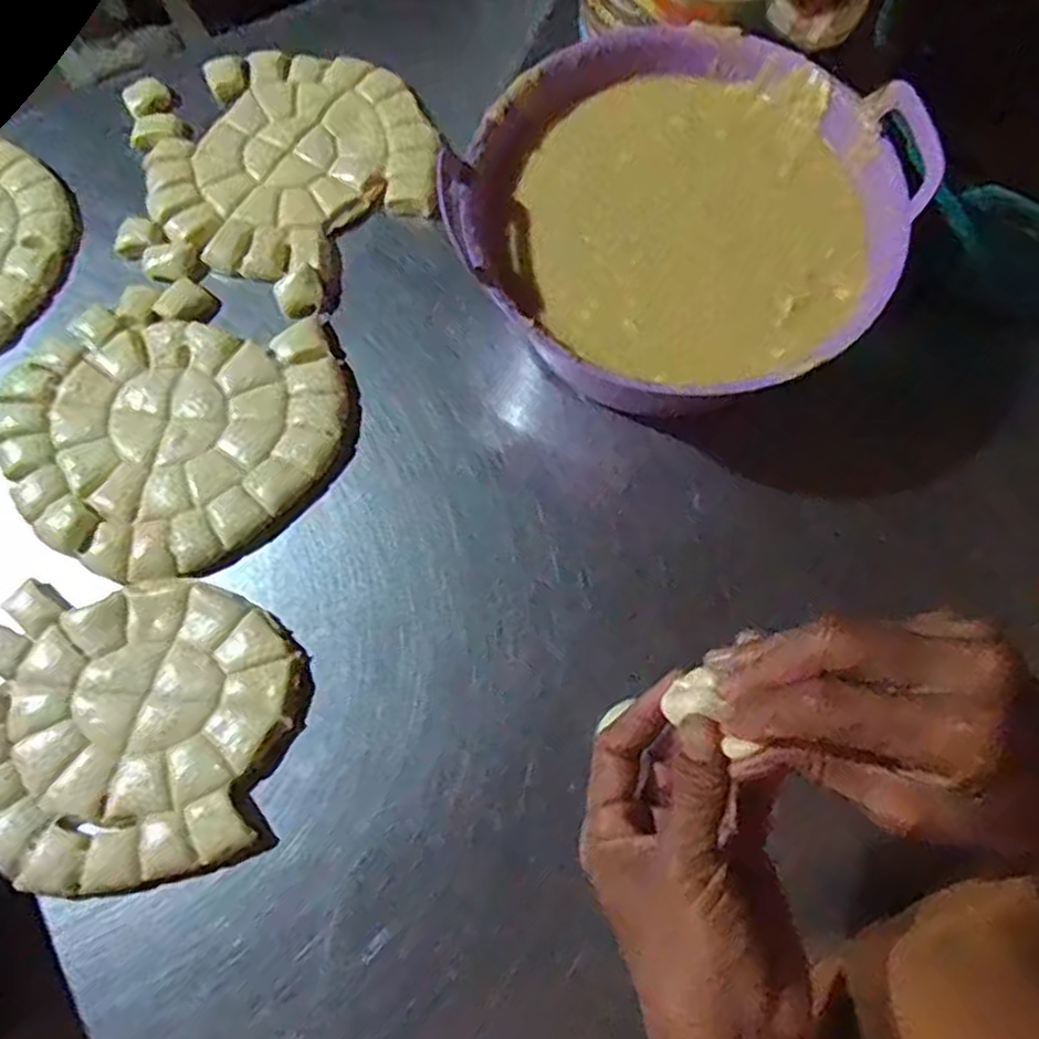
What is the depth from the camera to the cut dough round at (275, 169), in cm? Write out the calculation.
Opposite edges: (131, 146), (439, 146)
True size parallel to the image plane ≈ 25.8 cm
Apparent size = 439 - 131 = 308 px
Focal length ≈ 780 px
Distance = focal length × true size / apparent size = 780 × 25.8 / 308 = 65.3 cm
